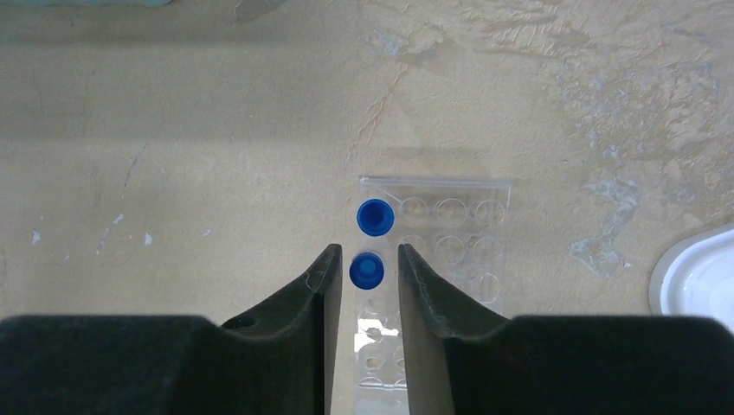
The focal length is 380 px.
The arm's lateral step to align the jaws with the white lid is one hundred seventy-six millimetres right.
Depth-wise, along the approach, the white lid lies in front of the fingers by sixteen millimetres.
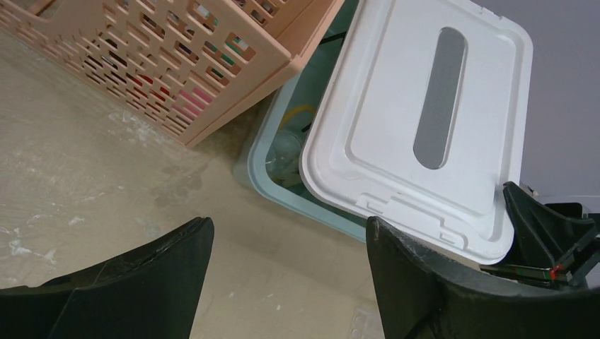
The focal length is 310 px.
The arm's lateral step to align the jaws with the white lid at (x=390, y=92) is eighty-six millimetres right.
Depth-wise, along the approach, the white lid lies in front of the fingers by one hundred fifty-eight millimetres.
